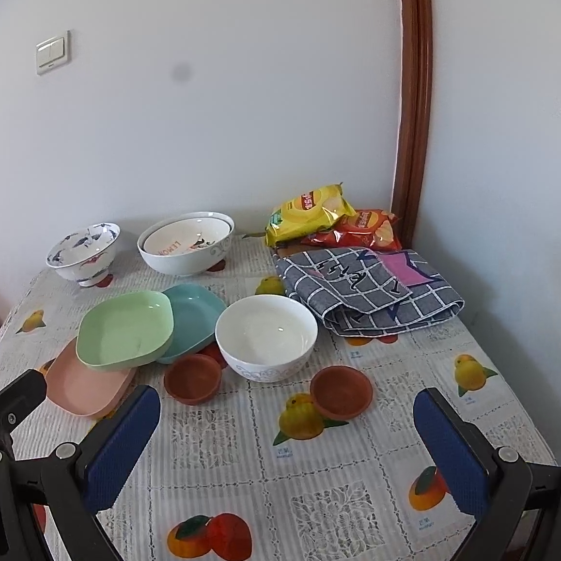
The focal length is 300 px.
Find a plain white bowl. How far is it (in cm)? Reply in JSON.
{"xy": [266, 335], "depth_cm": 40.2}
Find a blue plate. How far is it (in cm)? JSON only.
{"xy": [196, 308], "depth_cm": 46.4}
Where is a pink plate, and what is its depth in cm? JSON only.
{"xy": [83, 391], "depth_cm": 33.0}
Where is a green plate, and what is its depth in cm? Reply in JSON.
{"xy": [129, 330], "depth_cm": 38.6}
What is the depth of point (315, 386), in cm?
32.9
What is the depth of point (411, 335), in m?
0.42
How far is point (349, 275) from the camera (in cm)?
48.4
